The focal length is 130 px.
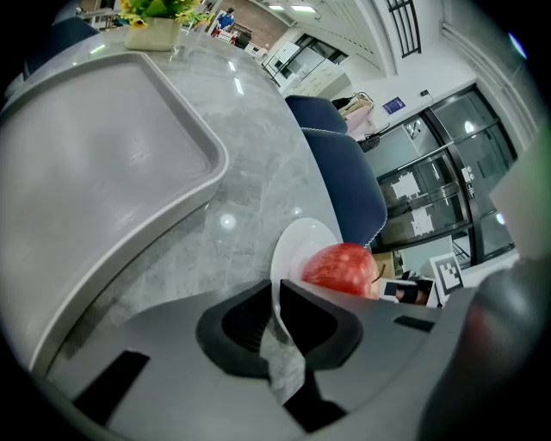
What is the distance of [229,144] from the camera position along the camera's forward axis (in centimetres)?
13.5

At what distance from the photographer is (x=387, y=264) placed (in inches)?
80.59

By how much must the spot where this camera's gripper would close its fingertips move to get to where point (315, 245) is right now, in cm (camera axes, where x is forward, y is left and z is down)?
(5.3, -4.5, -1.8)

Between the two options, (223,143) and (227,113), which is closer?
(223,143)

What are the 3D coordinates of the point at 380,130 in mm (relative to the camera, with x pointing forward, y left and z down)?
(1917, -2143, -1782)

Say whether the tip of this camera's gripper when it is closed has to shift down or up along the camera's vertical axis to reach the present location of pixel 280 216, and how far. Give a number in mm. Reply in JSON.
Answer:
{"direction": "up", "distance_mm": 55}

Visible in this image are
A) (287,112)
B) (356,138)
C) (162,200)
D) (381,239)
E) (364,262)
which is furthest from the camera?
(381,239)

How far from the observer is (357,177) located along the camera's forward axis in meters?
0.295

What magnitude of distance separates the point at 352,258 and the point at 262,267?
89 mm

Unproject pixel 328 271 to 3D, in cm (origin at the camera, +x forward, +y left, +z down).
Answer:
(11.6, -5.2, 5.2)

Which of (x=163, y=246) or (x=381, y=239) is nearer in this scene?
(x=163, y=246)

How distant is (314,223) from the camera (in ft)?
0.556

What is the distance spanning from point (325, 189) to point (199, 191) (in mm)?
243

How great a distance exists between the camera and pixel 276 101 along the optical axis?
28.0 cm

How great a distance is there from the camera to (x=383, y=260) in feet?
7.063

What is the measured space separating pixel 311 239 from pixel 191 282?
0.135 metres

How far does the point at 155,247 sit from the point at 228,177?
87 millimetres

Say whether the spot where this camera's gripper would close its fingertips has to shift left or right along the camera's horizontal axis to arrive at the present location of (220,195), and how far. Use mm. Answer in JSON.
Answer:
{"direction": "left", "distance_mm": 56}

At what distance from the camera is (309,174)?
0.234 metres

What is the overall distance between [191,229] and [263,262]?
0.225 feet

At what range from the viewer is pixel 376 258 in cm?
237.8

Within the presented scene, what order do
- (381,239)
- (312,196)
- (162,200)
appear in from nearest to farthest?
(162,200) → (312,196) → (381,239)

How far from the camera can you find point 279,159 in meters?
0.187

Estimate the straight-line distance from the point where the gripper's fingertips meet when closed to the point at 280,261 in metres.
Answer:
0.023

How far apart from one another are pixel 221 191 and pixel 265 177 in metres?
0.063

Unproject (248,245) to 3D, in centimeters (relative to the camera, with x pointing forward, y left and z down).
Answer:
(11.3, 2.3, 2.5)

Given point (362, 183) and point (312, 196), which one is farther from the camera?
point (362, 183)
